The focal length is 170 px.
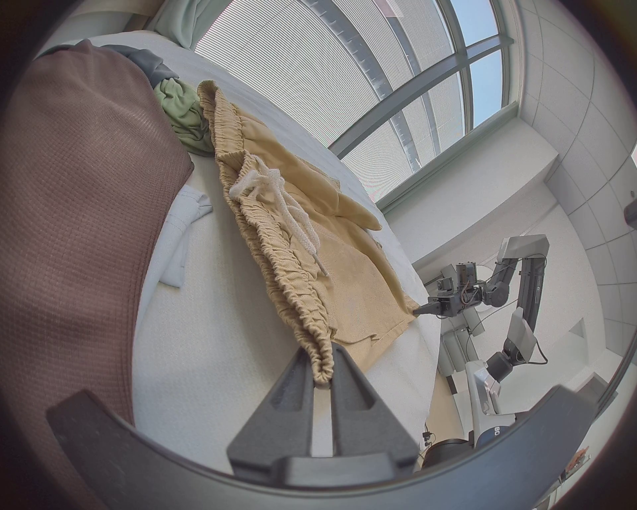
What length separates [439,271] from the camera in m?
2.22

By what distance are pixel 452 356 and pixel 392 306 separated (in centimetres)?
250.3

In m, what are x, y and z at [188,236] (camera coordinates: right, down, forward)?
(-0.091, -0.013, 0.102)

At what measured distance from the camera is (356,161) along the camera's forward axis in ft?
4.88

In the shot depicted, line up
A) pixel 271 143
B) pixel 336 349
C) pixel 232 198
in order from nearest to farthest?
pixel 336 349 < pixel 232 198 < pixel 271 143

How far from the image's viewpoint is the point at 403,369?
0.24 meters

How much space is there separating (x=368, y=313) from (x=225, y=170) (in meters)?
0.23

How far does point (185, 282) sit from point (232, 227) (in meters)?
0.07

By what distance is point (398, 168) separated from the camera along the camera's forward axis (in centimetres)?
171.5

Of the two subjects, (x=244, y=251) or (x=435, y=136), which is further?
(x=435, y=136)

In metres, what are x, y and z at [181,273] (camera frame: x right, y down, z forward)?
(-0.085, 0.011, 0.090)

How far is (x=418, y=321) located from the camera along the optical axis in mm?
452

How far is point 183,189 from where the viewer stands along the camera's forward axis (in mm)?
108

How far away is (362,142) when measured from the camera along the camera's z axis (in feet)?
4.33

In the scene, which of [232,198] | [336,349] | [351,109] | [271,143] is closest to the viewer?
[336,349]

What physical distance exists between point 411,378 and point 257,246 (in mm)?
330

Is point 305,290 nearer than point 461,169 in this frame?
Yes

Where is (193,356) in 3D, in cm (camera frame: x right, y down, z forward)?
(-6.8, 5.5, 7.2)

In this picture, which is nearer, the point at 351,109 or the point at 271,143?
the point at 271,143

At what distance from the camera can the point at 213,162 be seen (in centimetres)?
16.5

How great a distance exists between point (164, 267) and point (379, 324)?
0.809 feet

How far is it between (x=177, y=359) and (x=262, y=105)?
766 mm

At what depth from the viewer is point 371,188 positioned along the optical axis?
1.88 metres
